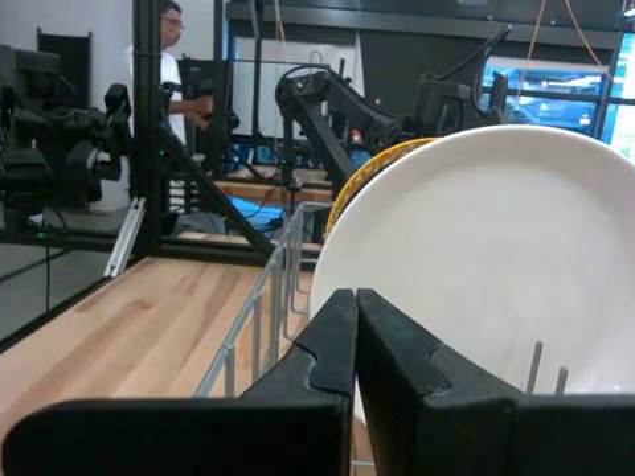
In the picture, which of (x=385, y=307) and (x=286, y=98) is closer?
(x=385, y=307)

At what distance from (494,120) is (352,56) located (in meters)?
4.433

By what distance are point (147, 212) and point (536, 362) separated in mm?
671

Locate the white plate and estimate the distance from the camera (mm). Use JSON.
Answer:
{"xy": [502, 251], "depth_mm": 264}

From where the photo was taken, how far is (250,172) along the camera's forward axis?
233.7 cm

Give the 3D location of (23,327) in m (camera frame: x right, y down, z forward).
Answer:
(-0.340, 0.103, 0.503)

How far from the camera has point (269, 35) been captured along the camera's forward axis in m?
4.774

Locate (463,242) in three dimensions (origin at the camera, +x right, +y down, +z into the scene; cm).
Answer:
(9.0, 0.3, 26.3)

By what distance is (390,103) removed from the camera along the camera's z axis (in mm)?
4645

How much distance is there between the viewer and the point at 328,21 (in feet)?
15.189

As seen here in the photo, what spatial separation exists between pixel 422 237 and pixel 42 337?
44.5 centimetres

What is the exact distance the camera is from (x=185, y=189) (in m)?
0.832

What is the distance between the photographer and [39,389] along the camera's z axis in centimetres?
39.7

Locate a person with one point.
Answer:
[171,74]

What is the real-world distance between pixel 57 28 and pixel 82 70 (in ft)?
1.276

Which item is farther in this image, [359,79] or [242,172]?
[359,79]

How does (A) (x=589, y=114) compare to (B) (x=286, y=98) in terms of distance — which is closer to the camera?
(B) (x=286, y=98)

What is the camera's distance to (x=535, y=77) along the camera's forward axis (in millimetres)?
4311

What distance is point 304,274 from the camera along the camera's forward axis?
0.768 meters
